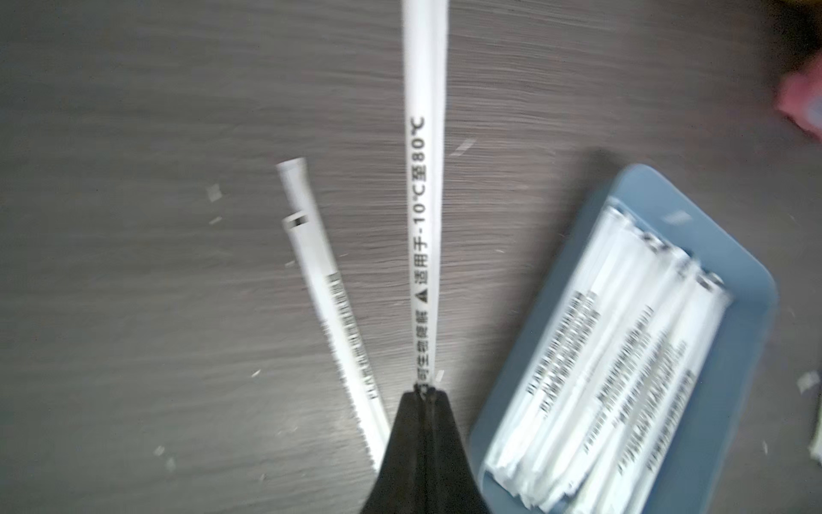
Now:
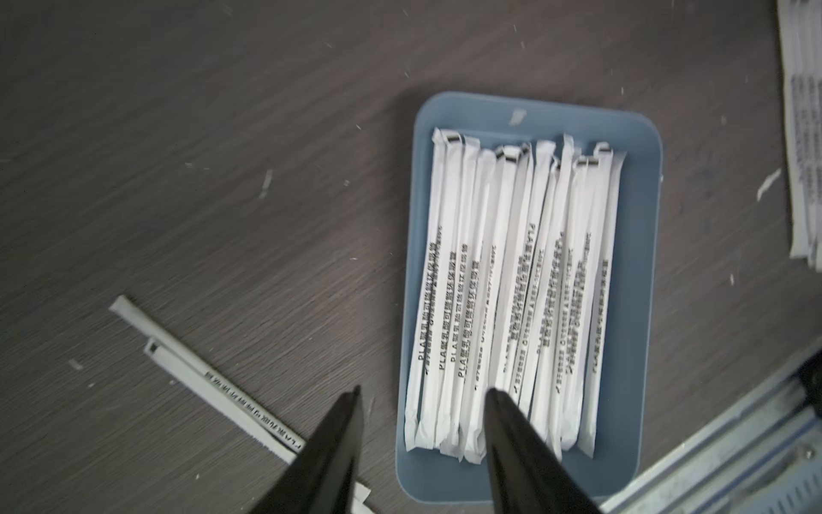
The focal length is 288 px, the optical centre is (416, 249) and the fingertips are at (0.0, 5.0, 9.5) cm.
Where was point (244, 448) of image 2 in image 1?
[320, 369]
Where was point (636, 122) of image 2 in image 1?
[760, 274]
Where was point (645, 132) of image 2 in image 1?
[764, 286]
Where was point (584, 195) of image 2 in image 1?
[694, 310]
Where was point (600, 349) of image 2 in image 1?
[662, 451]
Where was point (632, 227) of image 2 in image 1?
[724, 355]
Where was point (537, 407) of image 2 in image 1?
[595, 477]
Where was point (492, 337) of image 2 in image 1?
[584, 388]
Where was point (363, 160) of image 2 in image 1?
[543, 178]
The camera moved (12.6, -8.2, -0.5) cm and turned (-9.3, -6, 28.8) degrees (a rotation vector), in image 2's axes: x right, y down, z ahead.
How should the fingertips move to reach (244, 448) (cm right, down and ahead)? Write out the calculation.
Match in image 1: (320, 369)
Lens distortion: small
Without the rotation = (320, 369) rotated by (9.3, 6, -28.8) degrees = (409, 339)
Parallax in x = 409 - 244 = 165 px
Pixels from centre = 409 - 416 = -7 px
Depth = (focal length * move right - pixels from centre * move ahead) / parallax = (288 * 12.6 - (-7) * (-0.5)) / 165 = (3628.8 - 3.5) / 165 = 3625.3 / 165 = 22.0 cm
Right of the camera ≈ -13.2 cm
Down from the camera ≈ 14.3 cm
From the fingertips = (right, down, depth) - fingertips = (-13.2, 14.3, 22.0) - (0.0, 5.0, 9.5) = (-13.2, 9.3, 12.5) cm
Between the fingers? no
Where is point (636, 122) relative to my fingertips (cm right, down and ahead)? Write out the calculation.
Match in image 1: (760, 274)
Lens distortion: small
Without the rotation = (760, 274) rotated by (9.3, 6, -28.8) degrees = (814, 16)
Parallax in x = 814 - 636 = 178 px
Pixels from centre = 814 - 416 = 398 px
Depth = (focal length * move right - pixels from centre * move ahead) / parallax = (288 * 12.6 - 398 * (-0.5)) / 178 = (3628.8 - (-199)) / 178 = 3827.8 / 178 = 21.5 cm
Right of the camera ≈ 16.5 cm
Down from the camera ≈ -8.9 cm
From the fingertips = (right, down, depth) - fingertips = (16.5, -8.9, 21.5) - (0.0, 5.0, 9.5) = (16.5, -13.9, 12.0) cm
Between the fingers? no
